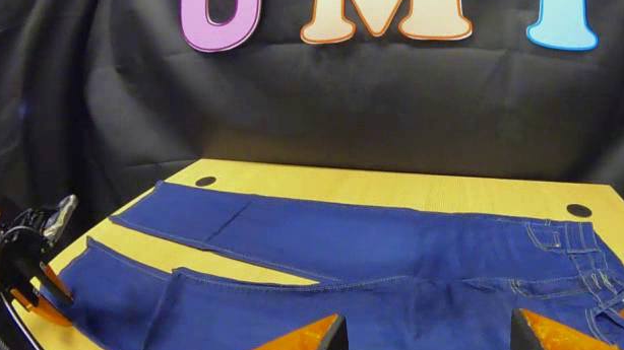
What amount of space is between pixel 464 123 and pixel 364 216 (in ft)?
1.162

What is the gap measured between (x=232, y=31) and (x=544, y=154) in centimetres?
86.7

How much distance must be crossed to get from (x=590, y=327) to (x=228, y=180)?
81.2 cm

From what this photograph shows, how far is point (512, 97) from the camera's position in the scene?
62.4 cm

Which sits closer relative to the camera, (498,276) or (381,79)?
(498,276)

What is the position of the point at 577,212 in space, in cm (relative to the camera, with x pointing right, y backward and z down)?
(51.7, -48.6, 8.9)

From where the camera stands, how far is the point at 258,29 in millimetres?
747

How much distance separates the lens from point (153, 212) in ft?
2.214

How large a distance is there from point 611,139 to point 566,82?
0.226 meters

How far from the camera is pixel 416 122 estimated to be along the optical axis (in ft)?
2.376

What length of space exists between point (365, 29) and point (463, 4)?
23.3cm

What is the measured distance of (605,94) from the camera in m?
0.531

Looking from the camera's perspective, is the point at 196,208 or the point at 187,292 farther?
the point at 196,208

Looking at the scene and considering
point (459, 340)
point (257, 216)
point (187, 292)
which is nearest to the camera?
point (459, 340)

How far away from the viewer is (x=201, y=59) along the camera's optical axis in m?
0.812

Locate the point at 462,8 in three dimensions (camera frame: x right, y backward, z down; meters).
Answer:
(0.298, -0.584, -0.429)

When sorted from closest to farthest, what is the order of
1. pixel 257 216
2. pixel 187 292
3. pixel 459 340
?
pixel 459 340 < pixel 187 292 < pixel 257 216

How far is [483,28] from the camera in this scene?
586mm

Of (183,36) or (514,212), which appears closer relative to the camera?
(514,212)

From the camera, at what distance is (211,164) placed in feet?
3.092

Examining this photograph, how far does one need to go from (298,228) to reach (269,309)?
0.710ft

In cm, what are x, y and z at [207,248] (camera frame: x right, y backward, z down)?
(-19.2, -54.7, 13.9)

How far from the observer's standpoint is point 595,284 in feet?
0.940
